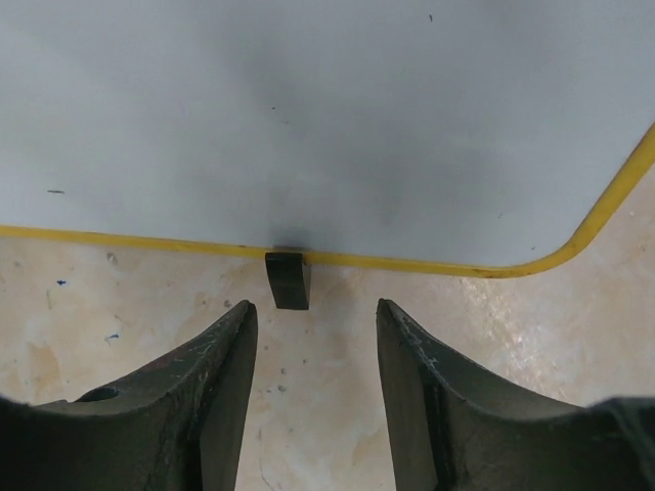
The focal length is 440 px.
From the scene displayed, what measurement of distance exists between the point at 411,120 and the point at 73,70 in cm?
8.4

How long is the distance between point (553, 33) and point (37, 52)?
0.12 m

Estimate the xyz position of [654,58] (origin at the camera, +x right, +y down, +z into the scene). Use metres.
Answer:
(0.066, -0.038, 0.088)

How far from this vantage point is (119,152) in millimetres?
129

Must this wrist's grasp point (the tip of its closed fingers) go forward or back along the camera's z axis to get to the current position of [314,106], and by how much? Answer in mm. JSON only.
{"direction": "back", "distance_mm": 41}

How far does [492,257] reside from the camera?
15.0cm

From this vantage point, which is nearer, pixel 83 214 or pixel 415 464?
pixel 415 464

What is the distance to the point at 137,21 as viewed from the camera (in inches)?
3.77

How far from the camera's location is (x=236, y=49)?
3.86 inches

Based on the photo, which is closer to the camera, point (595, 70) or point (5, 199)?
point (595, 70)

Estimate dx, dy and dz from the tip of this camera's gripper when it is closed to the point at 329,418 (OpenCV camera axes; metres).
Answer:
(0.004, 0.053, 0.040)

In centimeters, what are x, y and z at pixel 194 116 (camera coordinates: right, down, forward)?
(-3.4, -3.4, 11.5)

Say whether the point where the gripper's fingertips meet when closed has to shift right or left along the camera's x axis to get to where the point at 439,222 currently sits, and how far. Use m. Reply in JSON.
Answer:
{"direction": "right", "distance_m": 0.038}

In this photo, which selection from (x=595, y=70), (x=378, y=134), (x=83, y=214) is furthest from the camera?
(x=83, y=214)

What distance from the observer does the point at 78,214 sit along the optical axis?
0.16 m

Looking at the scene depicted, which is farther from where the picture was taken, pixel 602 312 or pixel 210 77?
pixel 602 312

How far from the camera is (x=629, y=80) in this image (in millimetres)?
92

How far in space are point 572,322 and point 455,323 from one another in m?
0.05

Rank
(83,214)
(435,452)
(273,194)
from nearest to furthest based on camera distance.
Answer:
1. (435,452)
2. (273,194)
3. (83,214)

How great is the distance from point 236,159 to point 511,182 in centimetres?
7.6

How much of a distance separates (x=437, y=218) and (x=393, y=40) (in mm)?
60

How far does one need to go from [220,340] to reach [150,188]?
6.3 cm

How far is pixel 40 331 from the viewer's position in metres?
0.20

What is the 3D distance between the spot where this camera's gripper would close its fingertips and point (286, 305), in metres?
0.03

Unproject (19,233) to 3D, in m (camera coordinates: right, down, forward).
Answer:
(-0.120, -0.005, 0.172)

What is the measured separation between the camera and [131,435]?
5.1cm

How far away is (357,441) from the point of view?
0.616 ft
